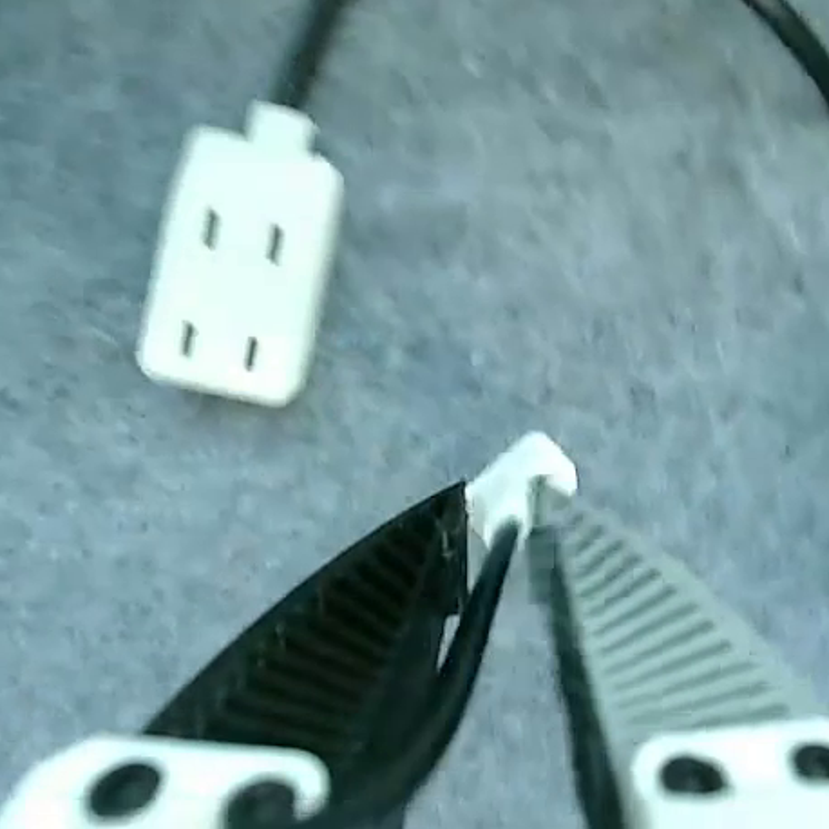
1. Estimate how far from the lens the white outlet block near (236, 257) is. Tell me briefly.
The camera is separated from the white outlet block near (236, 257) by 15.4cm.
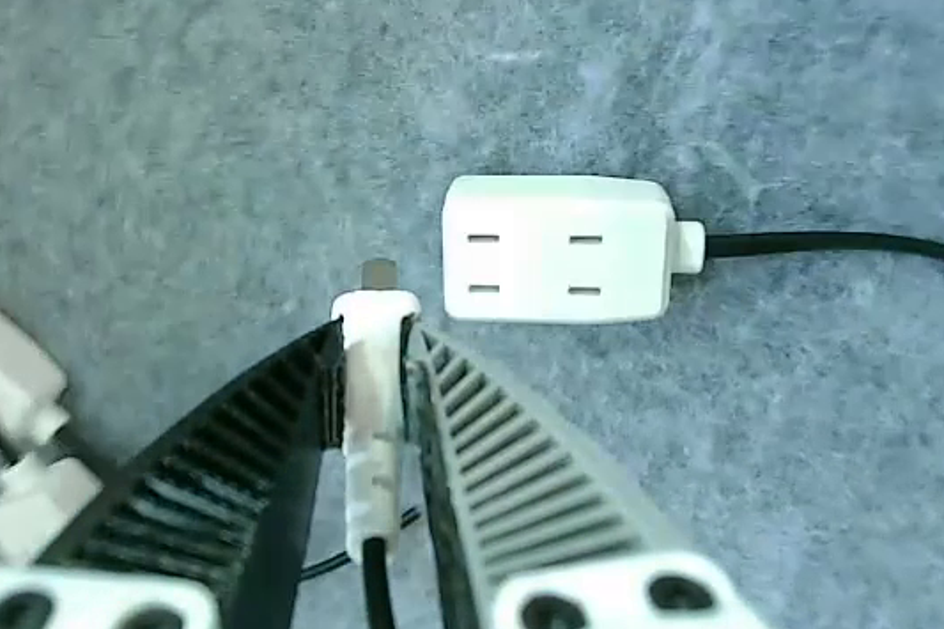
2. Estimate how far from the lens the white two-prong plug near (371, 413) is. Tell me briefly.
The camera is separated from the white two-prong plug near (371, 413) by 13.2cm.
